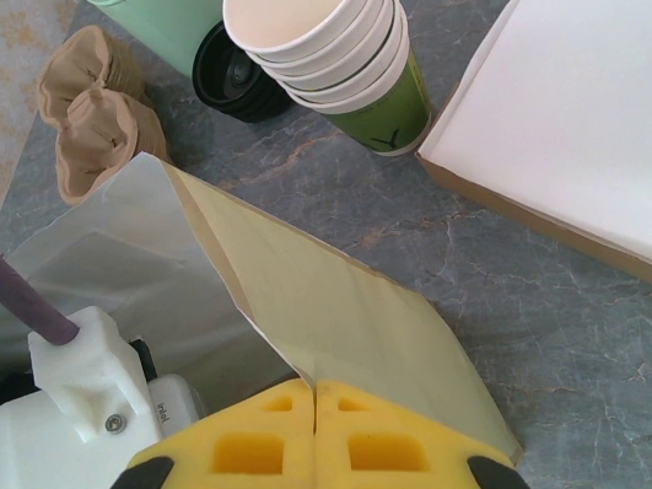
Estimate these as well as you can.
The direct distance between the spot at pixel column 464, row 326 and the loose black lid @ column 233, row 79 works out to 29.4cm.
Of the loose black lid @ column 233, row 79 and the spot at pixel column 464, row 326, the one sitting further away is the loose black lid @ column 233, row 79.
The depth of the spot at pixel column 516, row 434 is 30.2cm.
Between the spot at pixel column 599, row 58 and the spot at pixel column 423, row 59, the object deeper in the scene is the spot at pixel column 423, row 59.
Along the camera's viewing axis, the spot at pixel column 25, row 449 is 13.2cm out.
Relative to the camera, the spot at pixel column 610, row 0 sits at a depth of 29.3cm.
